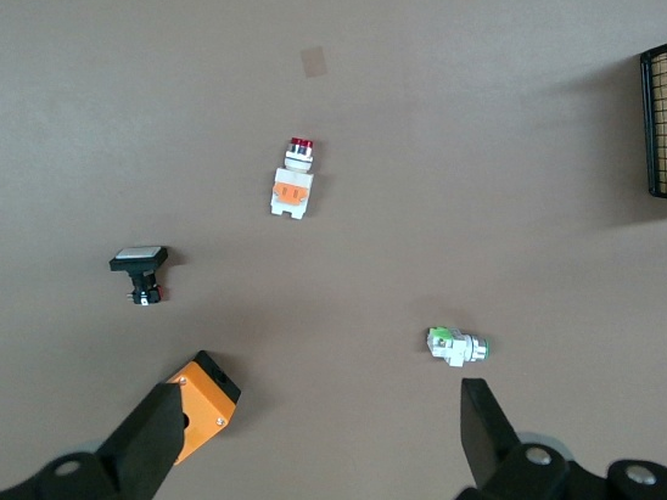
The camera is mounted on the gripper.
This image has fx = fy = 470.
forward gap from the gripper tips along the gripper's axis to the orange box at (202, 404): 11.8 inches
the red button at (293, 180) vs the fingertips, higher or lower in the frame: higher
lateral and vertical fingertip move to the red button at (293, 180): 2.0 inches to the left; 2.7 inches up
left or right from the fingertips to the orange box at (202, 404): left
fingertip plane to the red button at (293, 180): 12.8 inches
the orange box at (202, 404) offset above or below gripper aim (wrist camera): 6.3 inches down
